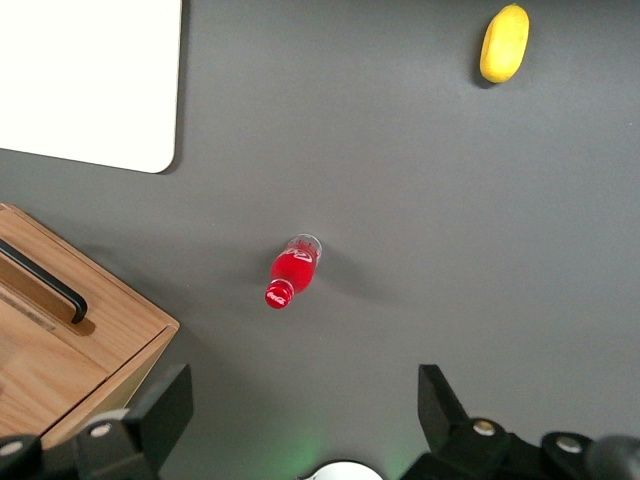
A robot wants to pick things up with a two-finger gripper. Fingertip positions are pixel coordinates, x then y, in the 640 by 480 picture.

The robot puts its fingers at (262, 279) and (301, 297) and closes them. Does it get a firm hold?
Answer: Yes

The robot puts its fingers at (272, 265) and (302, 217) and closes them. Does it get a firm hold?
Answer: No

